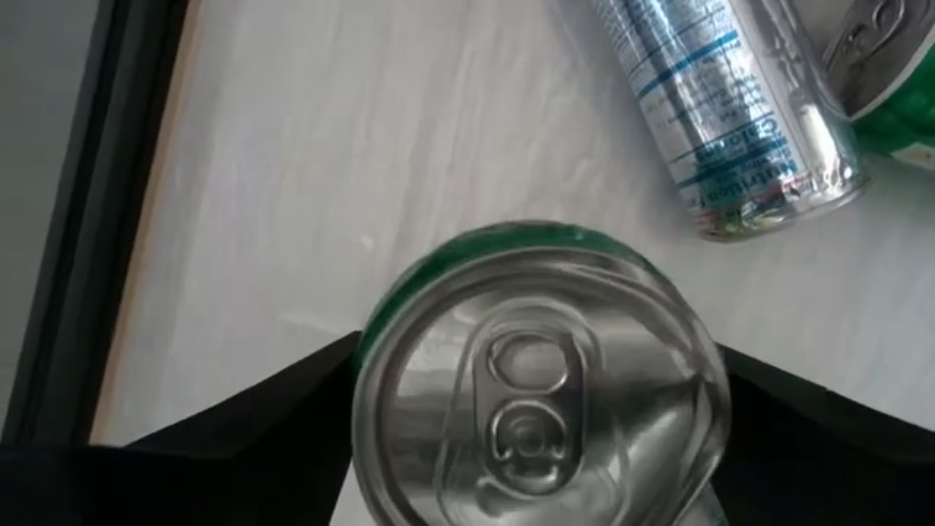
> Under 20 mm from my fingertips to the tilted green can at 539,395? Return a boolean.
false
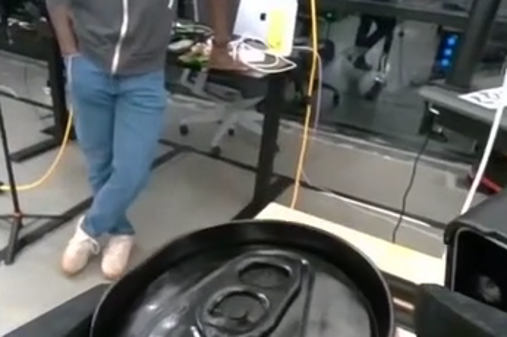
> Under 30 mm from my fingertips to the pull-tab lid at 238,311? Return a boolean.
true
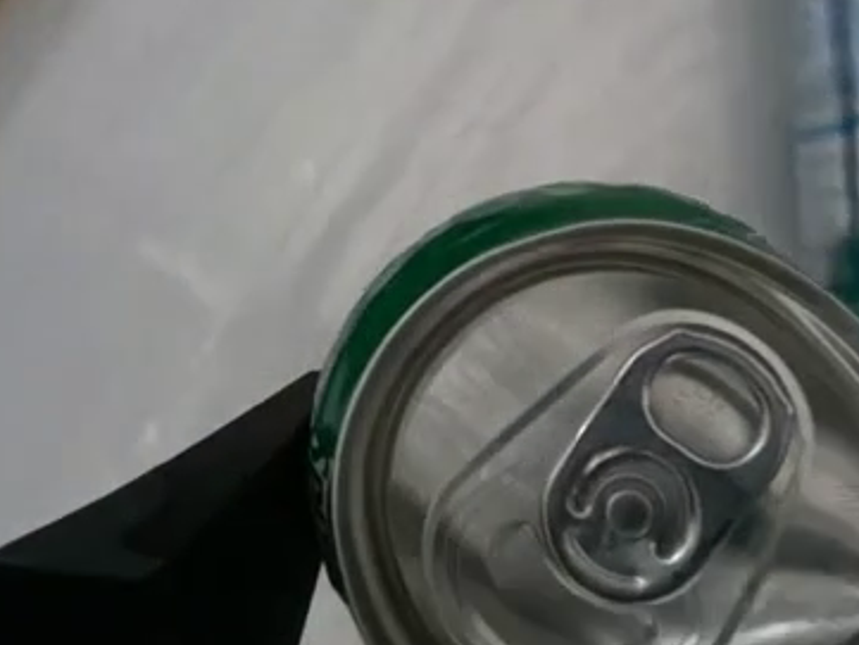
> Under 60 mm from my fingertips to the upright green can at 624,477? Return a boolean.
true
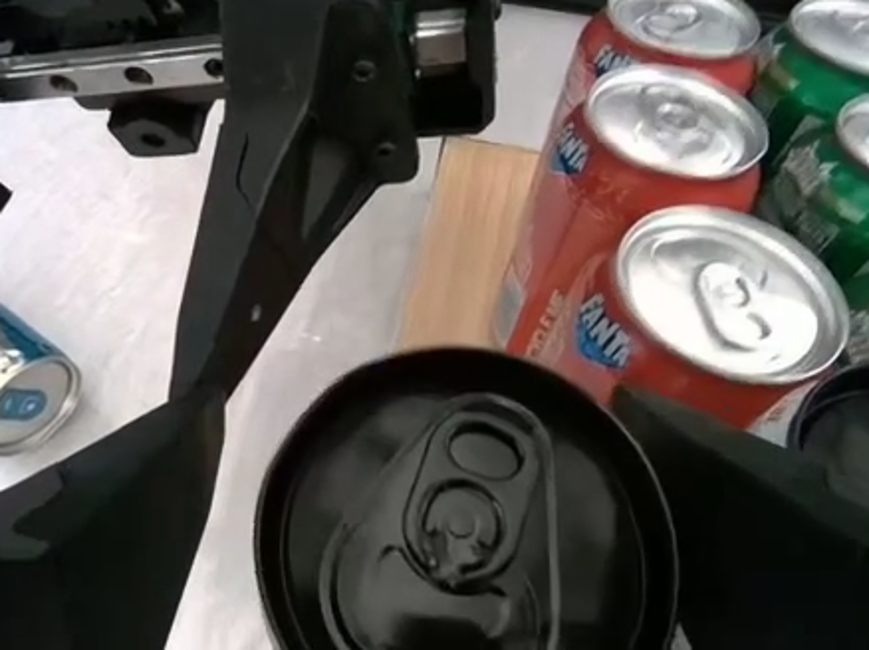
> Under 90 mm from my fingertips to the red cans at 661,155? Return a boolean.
false
